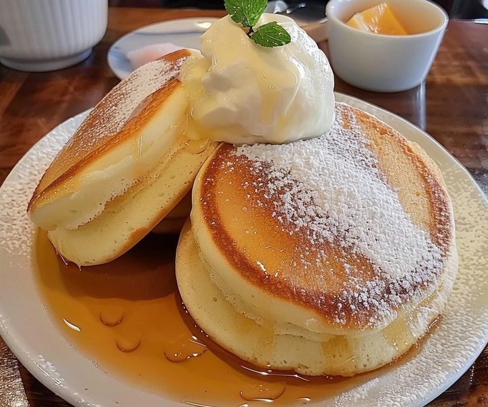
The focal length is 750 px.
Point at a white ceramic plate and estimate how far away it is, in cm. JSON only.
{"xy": [156, 36], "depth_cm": 52.6}
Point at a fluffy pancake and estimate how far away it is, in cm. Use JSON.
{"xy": [290, 337], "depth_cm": 28.9}
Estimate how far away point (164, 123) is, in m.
0.309
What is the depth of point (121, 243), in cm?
30.9
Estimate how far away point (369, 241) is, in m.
0.292
